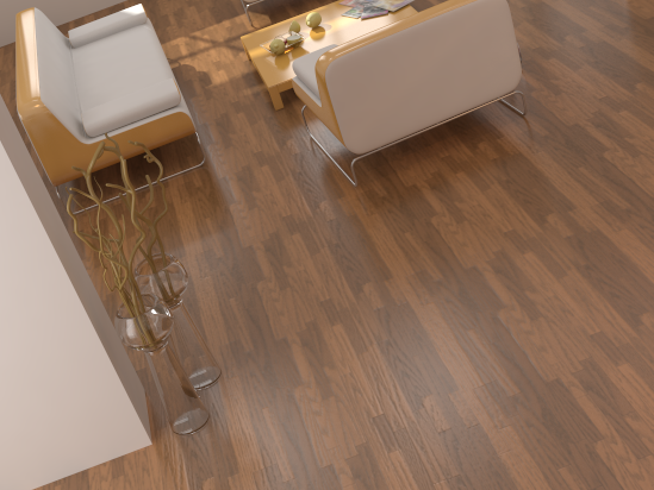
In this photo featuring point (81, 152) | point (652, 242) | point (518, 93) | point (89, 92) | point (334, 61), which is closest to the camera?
point (652, 242)

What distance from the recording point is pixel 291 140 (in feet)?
18.6

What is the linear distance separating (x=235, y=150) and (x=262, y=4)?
2.38m

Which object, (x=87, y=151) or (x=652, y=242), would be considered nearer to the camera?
(x=652, y=242)

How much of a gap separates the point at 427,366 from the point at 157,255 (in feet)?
3.47

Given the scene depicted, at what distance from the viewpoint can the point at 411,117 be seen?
16.1ft

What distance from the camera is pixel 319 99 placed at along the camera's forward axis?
5112mm

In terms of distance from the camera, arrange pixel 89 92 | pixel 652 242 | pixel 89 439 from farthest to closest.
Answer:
pixel 89 92
pixel 652 242
pixel 89 439

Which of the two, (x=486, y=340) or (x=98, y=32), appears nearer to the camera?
(x=486, y=340)

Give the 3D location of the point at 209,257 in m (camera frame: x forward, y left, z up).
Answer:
(4.86, 0.54, -0.06)

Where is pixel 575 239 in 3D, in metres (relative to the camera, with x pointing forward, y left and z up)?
(4.15, -0.97, 0.02)

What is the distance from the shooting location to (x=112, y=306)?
473cm

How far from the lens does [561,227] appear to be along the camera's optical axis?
4.25 metres

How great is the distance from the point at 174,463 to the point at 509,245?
1.58 meters

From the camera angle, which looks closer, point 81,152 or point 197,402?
point 197,402

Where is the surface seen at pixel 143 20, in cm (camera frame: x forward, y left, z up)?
(700, 121, 148)

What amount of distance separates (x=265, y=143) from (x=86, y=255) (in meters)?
1.17

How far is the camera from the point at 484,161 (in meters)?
4.89

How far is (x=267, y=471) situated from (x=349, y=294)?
0.99 metres

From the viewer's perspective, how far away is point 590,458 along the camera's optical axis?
10.4 feet

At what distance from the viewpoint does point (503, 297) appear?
3.97 m

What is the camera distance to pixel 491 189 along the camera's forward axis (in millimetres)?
4654

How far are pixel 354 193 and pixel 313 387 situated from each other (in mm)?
1391
